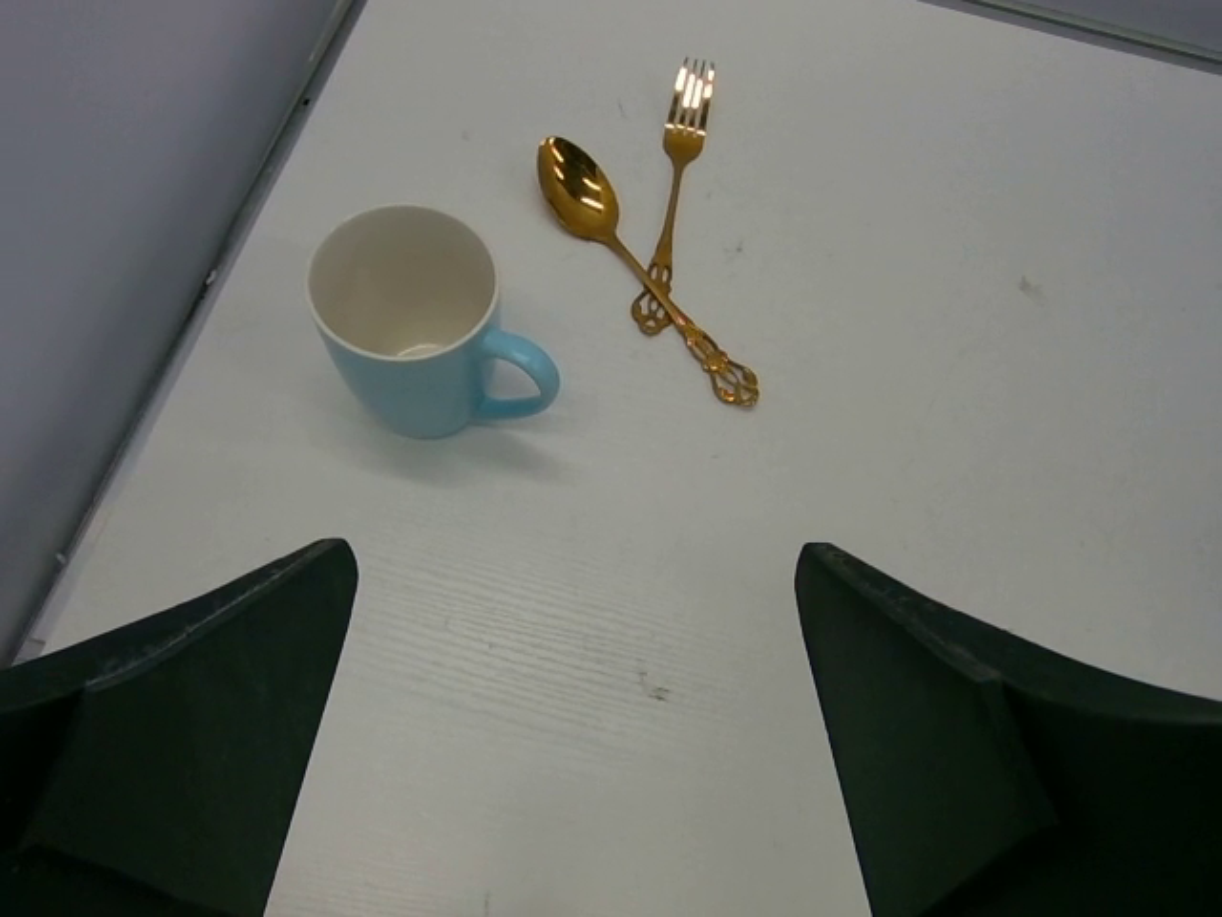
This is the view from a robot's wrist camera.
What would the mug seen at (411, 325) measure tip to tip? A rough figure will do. 12 centimeters.
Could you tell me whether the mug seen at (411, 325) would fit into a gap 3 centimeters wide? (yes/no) No.
